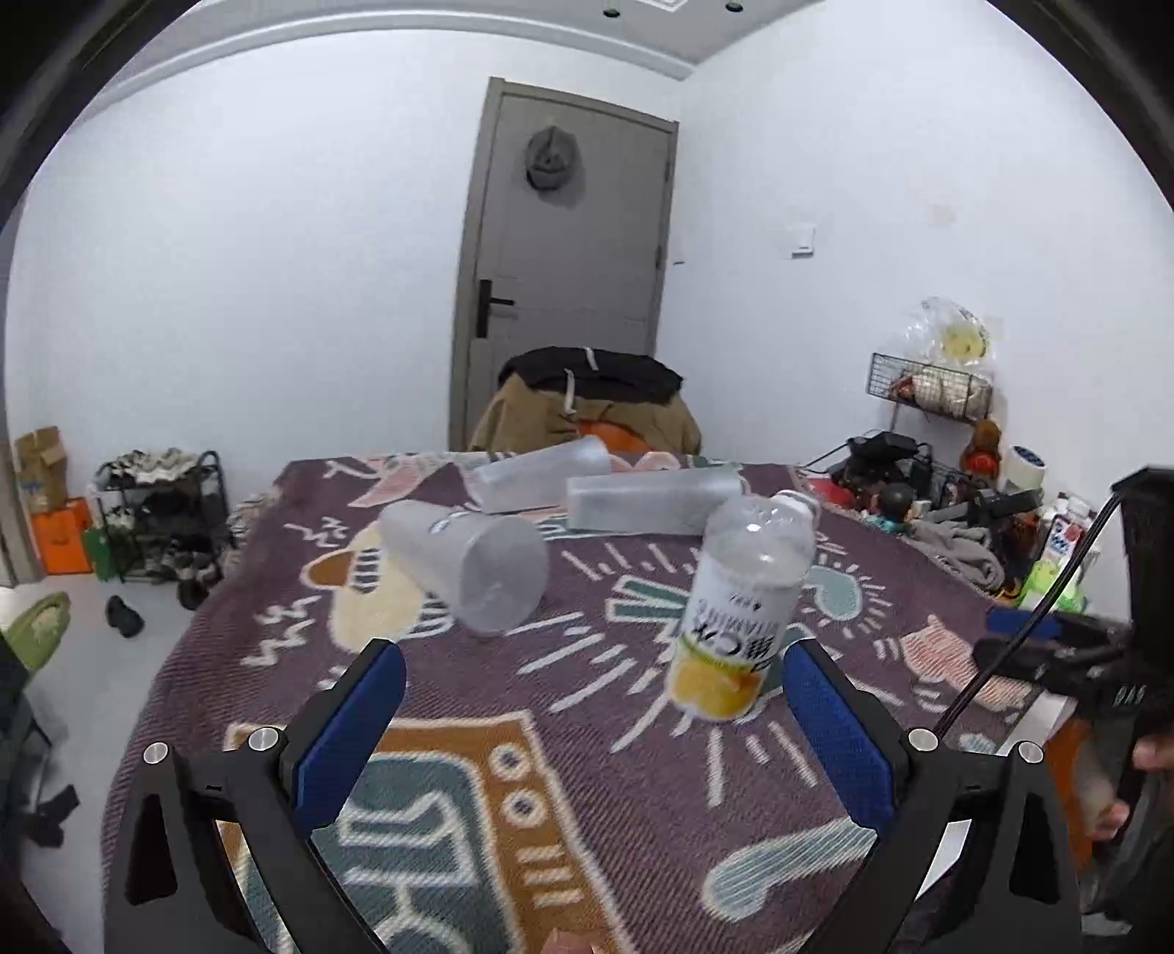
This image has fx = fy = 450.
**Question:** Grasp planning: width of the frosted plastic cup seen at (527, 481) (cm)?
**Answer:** 6.5

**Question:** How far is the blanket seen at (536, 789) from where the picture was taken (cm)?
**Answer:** 19.3

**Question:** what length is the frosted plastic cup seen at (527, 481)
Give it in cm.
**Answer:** 16.1

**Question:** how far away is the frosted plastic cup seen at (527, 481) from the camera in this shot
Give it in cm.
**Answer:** 50.2

